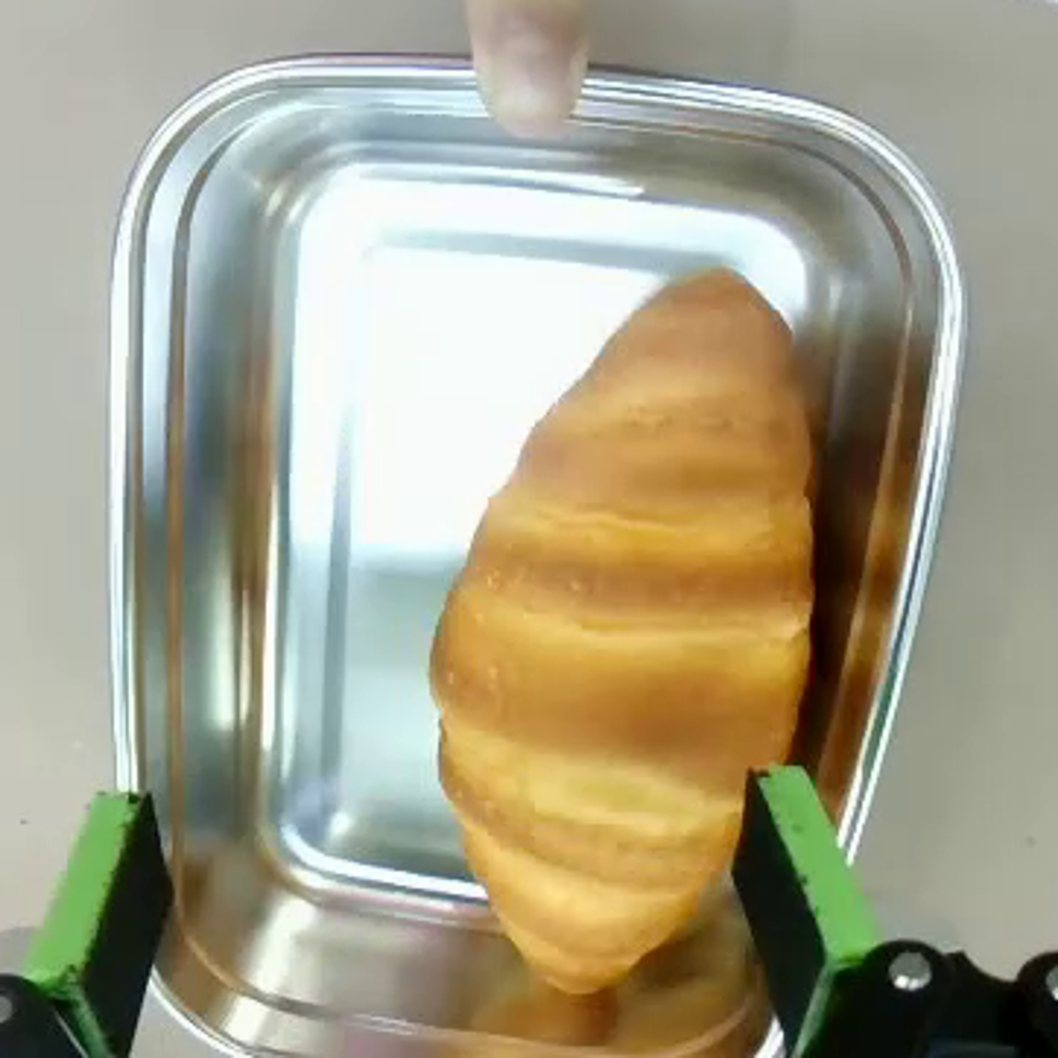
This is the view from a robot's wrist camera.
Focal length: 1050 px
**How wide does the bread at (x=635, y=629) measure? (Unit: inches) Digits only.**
2.6

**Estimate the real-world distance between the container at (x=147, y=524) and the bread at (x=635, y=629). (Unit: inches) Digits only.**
3.3

